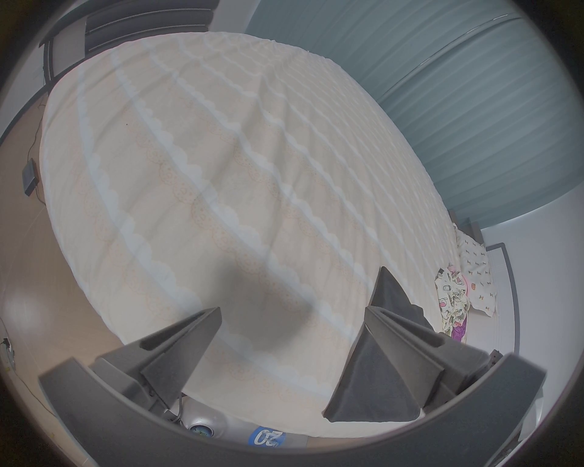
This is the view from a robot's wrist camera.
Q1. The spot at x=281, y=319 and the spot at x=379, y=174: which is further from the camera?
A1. the spot at x=379, y=174

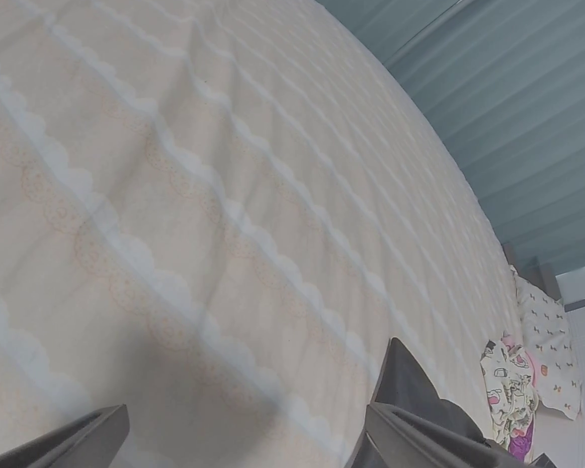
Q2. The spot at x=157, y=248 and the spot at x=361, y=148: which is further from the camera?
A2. the spot at x=361, y=148

